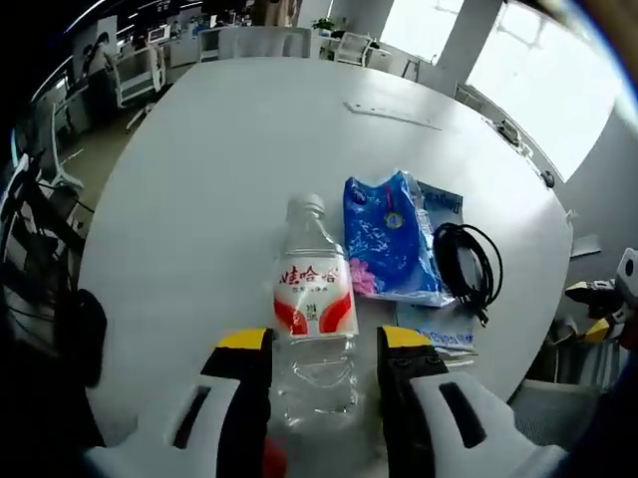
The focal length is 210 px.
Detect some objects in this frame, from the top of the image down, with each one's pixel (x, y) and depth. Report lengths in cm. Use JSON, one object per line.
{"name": "blue plastic packet", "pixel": [389, 230], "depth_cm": 18.4}
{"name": "coiled black cable", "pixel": [450, 238], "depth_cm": 20.6}
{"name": "clear plastic water bottle", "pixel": [309, 333], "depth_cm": 10.3}

